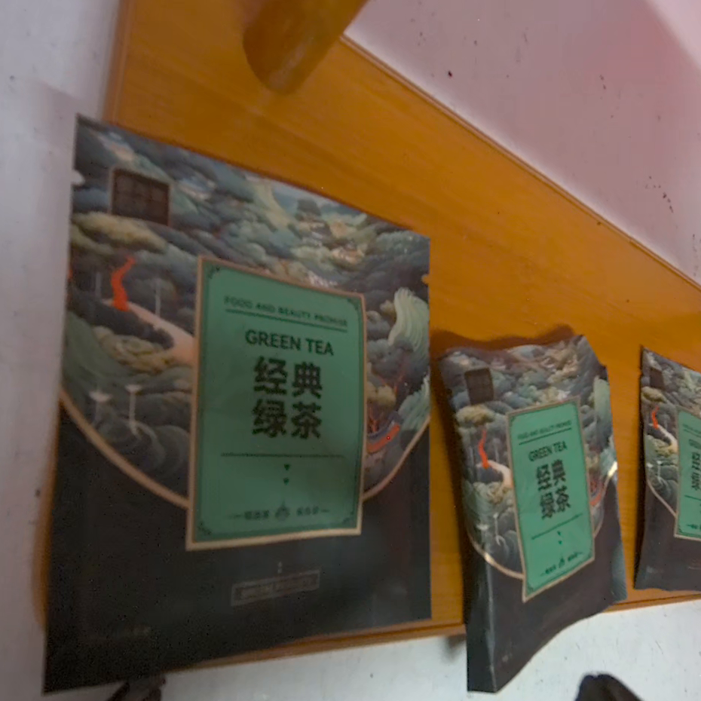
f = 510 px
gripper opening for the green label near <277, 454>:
3.7 cm
